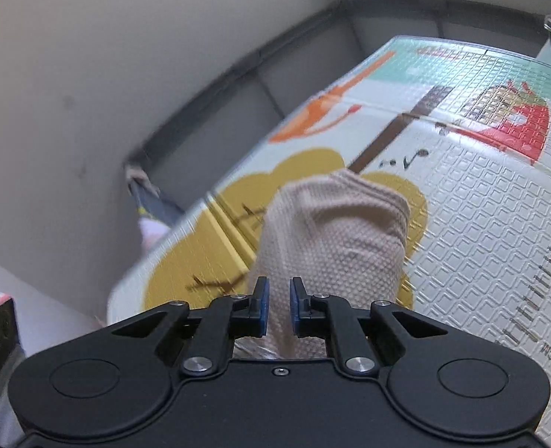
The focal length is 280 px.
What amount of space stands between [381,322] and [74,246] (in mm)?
1466

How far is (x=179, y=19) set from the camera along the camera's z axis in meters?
0.907

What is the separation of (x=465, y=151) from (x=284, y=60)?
1287 millimetres

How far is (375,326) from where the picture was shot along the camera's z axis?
0.078 metres

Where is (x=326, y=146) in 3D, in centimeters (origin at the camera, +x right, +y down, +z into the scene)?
(7.1, -10.9, 37.5)

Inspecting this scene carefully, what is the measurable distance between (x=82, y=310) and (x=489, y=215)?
1775 mm

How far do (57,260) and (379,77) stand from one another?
1.524 meters

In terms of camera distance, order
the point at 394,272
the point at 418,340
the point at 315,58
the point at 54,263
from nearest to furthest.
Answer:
the point at 418,340, the point at 394,272, the point at 54,263, the point at 315,58

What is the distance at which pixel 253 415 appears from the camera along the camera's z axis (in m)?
0.042

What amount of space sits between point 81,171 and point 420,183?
4.175ft

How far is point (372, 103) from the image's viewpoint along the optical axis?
1.272 ft

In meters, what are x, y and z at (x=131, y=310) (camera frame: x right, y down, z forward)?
(-0.227, 0.137, 0.379)

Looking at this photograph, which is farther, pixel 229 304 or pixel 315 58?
pixel 315 58

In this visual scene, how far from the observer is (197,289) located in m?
0.334

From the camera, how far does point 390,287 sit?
162 mm

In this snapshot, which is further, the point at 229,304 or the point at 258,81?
the point at 258,81

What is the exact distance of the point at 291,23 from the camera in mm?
1164

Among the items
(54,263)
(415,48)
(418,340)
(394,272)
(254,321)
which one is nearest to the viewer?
(418,340)

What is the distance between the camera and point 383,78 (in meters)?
0.430

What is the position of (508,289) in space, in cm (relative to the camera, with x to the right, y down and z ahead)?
(18.8, 5.4, 16.0)

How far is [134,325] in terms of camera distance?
7.1 cm

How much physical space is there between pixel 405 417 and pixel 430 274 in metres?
0.199

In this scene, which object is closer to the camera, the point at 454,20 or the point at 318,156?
the point at 318,156
